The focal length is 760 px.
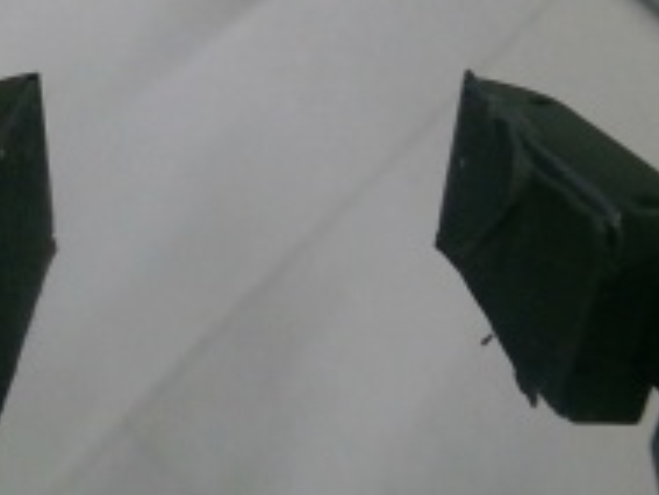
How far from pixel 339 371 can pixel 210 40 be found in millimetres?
100

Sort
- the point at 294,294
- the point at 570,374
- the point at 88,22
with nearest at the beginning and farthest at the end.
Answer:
the point at 570,374 → the point at 294,294 → the point at 88,22

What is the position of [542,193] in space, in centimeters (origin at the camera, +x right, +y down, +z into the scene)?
(2.5, -0.7, 9.5)

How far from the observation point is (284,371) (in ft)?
0.558

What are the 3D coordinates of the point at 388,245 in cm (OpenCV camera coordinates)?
(1.3, -0.1, 18.9)

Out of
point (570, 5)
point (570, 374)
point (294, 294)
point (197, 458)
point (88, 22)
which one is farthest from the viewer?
point (570, 5)

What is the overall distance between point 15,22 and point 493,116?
154mm

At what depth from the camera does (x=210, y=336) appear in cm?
17.0

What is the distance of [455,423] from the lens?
0.563 feet

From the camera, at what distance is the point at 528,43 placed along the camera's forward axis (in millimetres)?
227

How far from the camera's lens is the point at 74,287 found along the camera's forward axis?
0.169 meters

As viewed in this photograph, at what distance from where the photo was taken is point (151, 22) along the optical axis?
20.9 centimetres

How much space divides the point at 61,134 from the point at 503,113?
12.5cm

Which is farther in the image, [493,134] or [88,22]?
[88,22]

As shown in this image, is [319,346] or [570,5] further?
[570,5]

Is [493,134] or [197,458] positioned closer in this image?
[493,134]

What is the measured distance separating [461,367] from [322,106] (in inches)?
3.03

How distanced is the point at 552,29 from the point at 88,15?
0.135 meters

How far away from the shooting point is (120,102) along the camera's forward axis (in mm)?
195

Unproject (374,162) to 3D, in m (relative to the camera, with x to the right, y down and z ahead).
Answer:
(0.011, -0.022, 0.200)

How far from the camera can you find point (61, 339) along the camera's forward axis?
16.3cm

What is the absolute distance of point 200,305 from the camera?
0.569 feet

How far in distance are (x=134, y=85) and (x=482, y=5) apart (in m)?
0.107
